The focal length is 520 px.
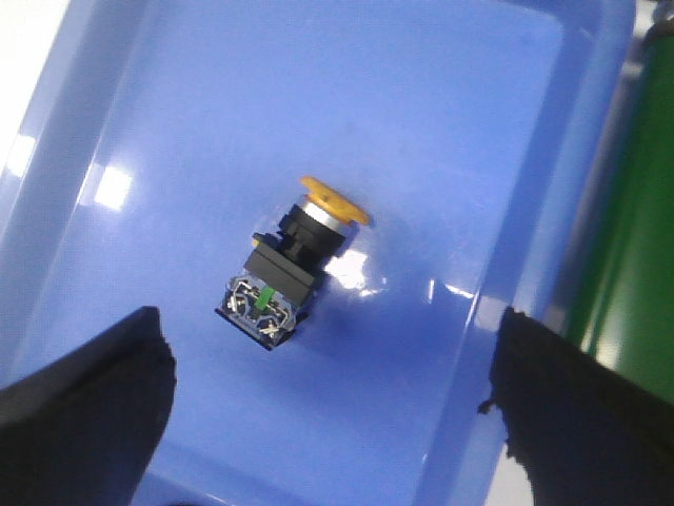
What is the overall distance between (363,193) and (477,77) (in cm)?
8.1

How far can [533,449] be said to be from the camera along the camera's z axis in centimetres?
9.5

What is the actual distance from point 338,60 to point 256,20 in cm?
5.0

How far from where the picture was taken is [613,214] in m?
0.19

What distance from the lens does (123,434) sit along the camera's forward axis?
0.09 metres

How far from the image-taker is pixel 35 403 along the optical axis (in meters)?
0.07

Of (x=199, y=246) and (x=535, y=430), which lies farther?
(x=199, y=246)

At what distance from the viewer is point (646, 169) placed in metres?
0.19

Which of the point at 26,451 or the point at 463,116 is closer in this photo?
the point at 26,451

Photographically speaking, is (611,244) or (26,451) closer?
(26,451)

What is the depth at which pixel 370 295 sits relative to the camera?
257mm

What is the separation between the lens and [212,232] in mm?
269

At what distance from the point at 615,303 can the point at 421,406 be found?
0.11m

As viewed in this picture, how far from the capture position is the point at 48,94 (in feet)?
0.83

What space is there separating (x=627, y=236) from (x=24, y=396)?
185 mm

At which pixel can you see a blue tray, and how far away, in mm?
[442, 127], 260 mm

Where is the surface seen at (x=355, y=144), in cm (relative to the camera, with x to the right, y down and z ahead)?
(0.9, -4.3, 26.5)

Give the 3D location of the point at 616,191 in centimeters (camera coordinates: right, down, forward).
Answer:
(10.4, -1.4, 19.4)

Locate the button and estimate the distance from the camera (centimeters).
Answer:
(290,258), 23.2 centimeters
